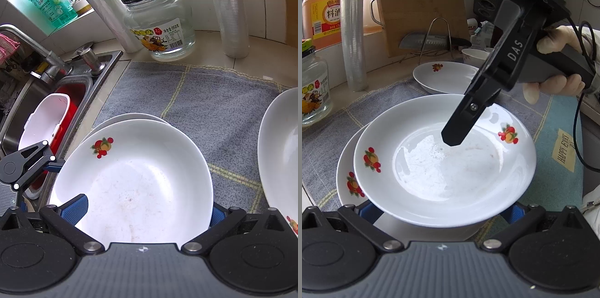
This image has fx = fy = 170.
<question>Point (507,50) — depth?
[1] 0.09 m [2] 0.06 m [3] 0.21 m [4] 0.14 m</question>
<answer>1</answer>
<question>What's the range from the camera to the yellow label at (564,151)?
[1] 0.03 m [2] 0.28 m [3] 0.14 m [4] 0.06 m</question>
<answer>2</answer>
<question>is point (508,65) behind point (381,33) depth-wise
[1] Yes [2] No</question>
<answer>2</answer>
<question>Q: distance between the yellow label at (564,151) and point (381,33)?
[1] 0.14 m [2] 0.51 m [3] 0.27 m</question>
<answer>2</answer>
